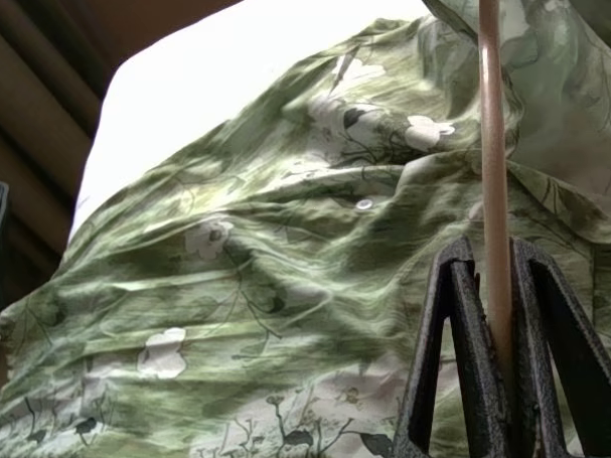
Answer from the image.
I'd like the distance from the camera to point (109, 36). Measure in centimetres. No need to be exact. Answer in a sentence.
From the viewpoint of this photo, point (109, 36) is 158 centimeters away.

Is the distance from the camera to point (375, 52) greater than the distance to the shirt at pixel (249, 272)? Write 1 for yes and 0 for no.
1

How far away does point (248, 282) sit from the point where this was shot? Measure in centimetres. No need to be exact. Answer in a sentence.
The distance between the camera and point (248, 282) comes out to 46 centimeters.

